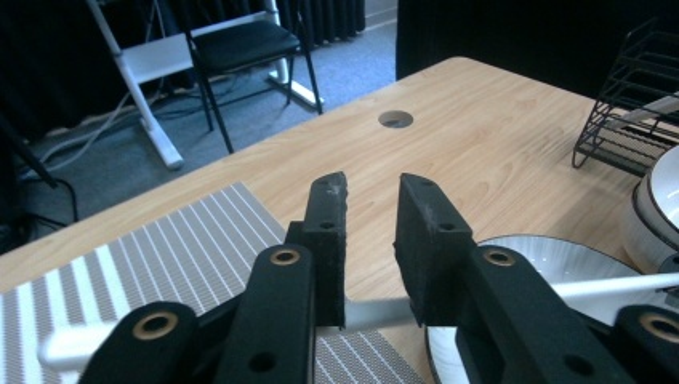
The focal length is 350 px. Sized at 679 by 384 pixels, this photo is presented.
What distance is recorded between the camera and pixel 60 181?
4.792 ft

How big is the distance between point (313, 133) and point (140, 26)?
1648 millimetres

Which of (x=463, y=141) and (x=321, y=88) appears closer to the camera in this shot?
(x=463, y=141)

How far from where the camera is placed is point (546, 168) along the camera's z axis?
1.316 feet

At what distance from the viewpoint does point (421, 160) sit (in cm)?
42.7

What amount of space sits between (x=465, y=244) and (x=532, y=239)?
0.244 meters

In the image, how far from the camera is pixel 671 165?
10.25 inches

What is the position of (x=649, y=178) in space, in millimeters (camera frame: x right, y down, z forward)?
(232, -11, 259)

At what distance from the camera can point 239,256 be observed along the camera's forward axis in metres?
0.334

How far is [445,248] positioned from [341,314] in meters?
0.028

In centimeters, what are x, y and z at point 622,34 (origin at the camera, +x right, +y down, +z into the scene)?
(87.0, -48.9, 106.3)

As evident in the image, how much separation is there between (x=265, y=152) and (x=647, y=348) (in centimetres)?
43.8

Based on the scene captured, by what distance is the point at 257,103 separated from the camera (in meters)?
1.842

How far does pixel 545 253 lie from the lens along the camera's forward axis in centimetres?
28.0

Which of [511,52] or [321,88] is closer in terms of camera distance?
[511,52]

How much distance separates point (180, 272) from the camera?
1.064ft

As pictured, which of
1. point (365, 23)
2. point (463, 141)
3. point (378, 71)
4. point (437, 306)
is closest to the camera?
point (437, 306)
